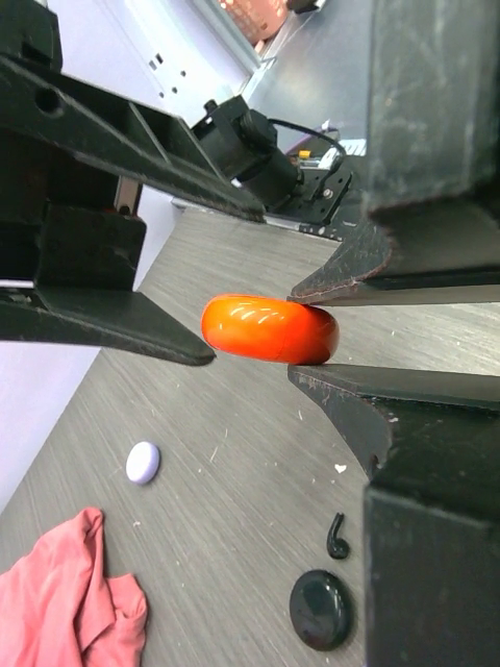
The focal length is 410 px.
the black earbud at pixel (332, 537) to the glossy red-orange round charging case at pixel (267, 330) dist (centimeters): 24.4
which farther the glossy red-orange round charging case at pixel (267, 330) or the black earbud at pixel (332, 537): black earbud
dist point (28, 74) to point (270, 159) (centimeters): 37.6
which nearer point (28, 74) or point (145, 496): point (28, 74)
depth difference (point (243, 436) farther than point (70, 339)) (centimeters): 25.5
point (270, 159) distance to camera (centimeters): 47.2
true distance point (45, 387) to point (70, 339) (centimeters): 64.7
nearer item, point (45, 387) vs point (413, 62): point (413, 62)
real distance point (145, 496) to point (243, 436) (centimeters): 16.0
